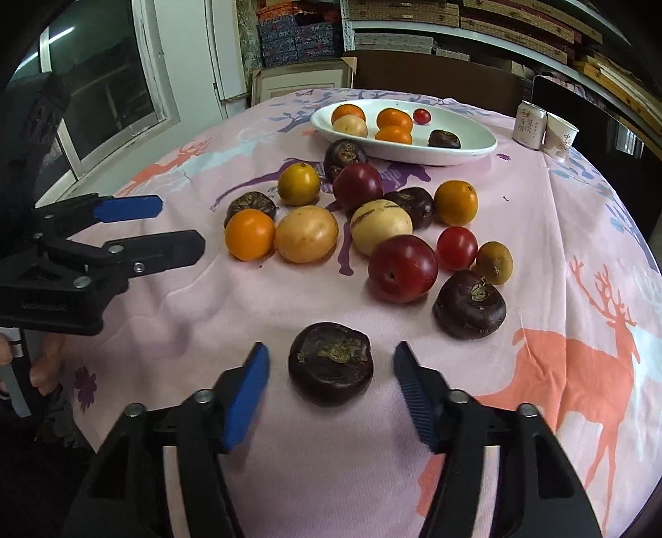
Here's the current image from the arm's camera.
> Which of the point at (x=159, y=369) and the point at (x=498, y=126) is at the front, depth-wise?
The point at (x=159, y=369)
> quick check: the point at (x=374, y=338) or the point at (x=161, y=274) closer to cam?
The point at (x=374, y=338)
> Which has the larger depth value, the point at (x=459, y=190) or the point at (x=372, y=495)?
The point at (x=459, y=190)
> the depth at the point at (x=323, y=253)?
Roughly 6.6in
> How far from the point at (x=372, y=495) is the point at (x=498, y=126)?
Roughly 25.1in
